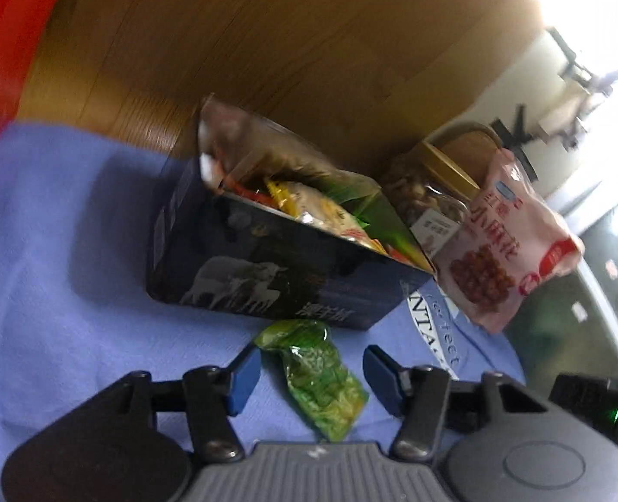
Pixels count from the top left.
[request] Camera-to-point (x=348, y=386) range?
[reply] Around 7.5 inches.
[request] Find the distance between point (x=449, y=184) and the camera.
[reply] That's 12.6 inches.
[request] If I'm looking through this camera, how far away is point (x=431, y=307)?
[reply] It's roughly 15.2 inches from the lens.
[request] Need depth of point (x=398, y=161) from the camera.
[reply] Point (x=398, y=161) sits about 14.3 inches away.
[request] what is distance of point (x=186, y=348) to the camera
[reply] I'd estimate 6.4 inches.
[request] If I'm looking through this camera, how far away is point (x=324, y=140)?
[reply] Roughly 13.5 inches from the viewpoint.
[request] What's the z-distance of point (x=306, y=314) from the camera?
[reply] Approximately 9.0 inches.
